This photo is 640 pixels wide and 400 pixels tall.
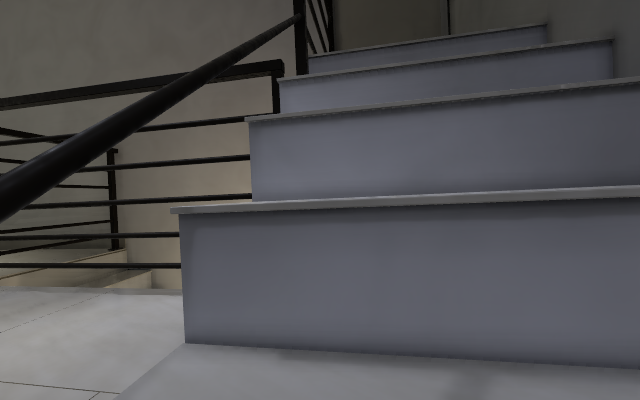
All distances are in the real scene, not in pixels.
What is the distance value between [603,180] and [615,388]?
39.7 centimetres

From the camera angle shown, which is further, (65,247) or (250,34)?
(65,247)

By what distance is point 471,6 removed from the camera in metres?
1.530

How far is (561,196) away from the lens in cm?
27.7

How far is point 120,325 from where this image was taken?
85.7 centimetres

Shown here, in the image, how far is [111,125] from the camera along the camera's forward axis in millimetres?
220

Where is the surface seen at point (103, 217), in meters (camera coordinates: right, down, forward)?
(-1.990, 0.161, 2.447)

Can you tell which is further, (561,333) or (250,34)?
(250,34)

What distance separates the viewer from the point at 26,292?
4.087 ft

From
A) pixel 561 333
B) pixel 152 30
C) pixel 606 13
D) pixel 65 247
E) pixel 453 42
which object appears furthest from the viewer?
pixel 65 247

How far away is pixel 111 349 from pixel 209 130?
1.858m

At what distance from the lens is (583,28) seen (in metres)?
0.770

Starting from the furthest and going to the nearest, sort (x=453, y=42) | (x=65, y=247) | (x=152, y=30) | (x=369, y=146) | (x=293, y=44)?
(x=65, y=247)
(x=152, y=30)
(x=293, y=44)
(x=453, y=42)
(x=369, y=146)

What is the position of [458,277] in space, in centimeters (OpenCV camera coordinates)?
(16.0, 8.9, 30.7)

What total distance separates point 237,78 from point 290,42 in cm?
132.3

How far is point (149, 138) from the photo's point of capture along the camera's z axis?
92.40 inches

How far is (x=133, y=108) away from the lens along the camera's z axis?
0.244m

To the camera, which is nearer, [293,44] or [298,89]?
[298,89]

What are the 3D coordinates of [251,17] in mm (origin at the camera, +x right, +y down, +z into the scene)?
(-556, -1481, 2160)

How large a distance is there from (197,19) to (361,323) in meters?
2.765

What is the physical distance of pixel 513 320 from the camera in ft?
0.977

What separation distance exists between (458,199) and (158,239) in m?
2.616

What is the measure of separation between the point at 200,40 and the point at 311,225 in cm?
255.4
